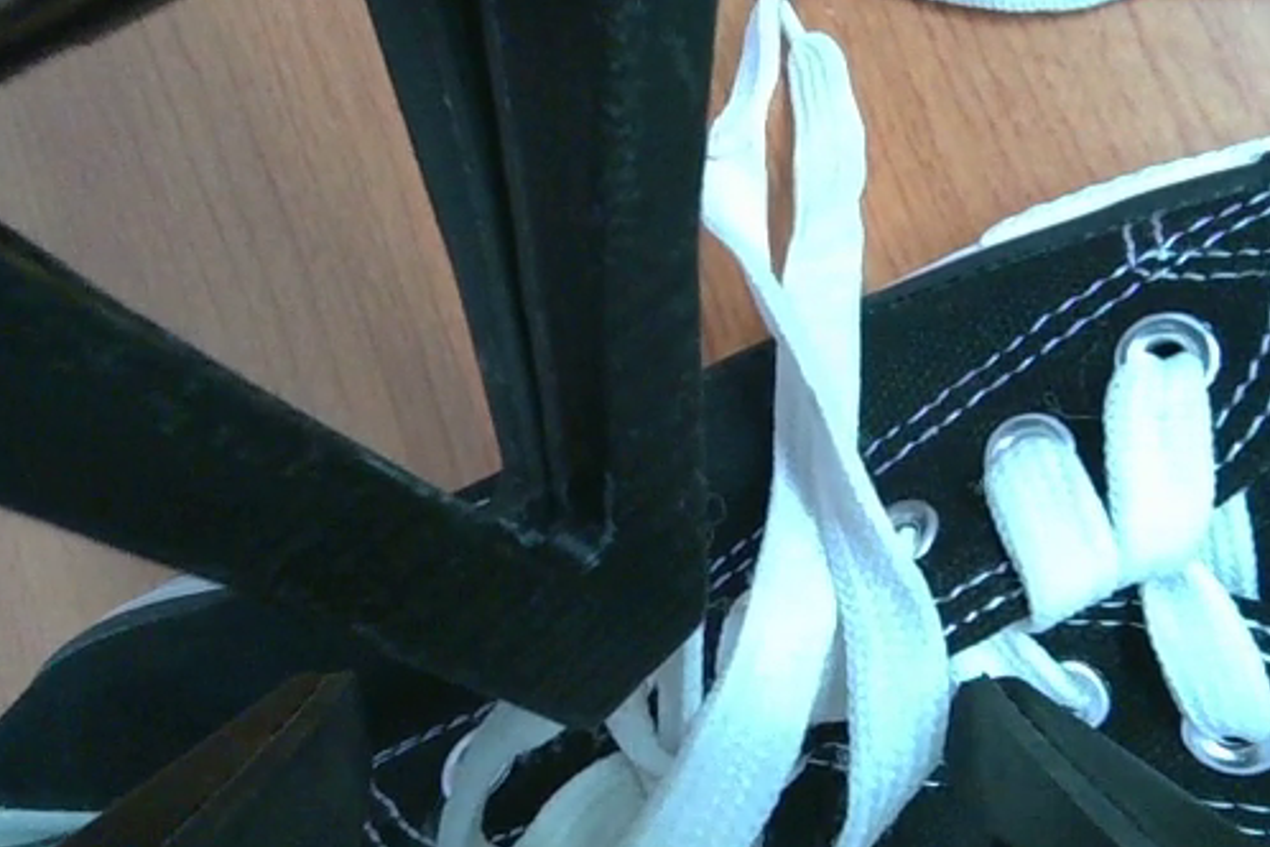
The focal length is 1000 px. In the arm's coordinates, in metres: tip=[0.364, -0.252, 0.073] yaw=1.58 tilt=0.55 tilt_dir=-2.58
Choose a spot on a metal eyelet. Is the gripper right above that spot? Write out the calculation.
Metal eyelet: pixel (1164, 335)
Going straight down, the gripper lands at: (661, 739)
Gap right in the image ≈ 0.047 m
Gap up in the image ≈ 0.039 m
Image right, in the arm's axes = (cos(yaw), sin(yaw)) = (cos(1.58), sin(1.58)) = (-0.009, 1.000)
Image up, in the arm's axes = (-sin(yaw), cos(yaw)) = (-1.000, -0.009)
Move = gap right · image right + gap up · image up = 0.047 · (-0.009, 1.000) + 0.039 · (-1.000, -0.009) = (-0.039, 0.047) m
Target = tip + move = (0.364, -0.252) + (-0.039, 0.047) = (0.325, -0.205) m
Length of the move = √((-0.039)² + 0.047²) = 0.061 m
Lined up (within 0.02 m)? 0.061 ≥ 0.02, so no
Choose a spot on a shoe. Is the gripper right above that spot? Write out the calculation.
Shoe: pixel (1136, 457)
Going straight down, the gripper lands at: (661, 739)
Gap right in the image ≈ 0.043 m
Gap up in the image ≈ 0.027 m
Image right, in the arm's axes = (cos(yaw), sin(yaw)) = (cos(1.58), sin(1.58)) = (-0.009, 1.000)
Image up, in the arm's axes = (-sin(yaw), cos(yaw)) = (-1.000, -0.009)
Move = gap right · image right + gap up · image up = 0.043 · (-0.009, 1.000) + 0.027 · (-1.000, -0.009) = (-0.027, 0.043) m
Target = tip + move = (0.364, -0.252) + (-0.027, 0.043) = (0.337, -0.209) m
Length of the move = √((-0.027)² + 0.043²) = 0.051 m
Lined up (within 0.02 m)? 0.051 ≥ 0.02, so no
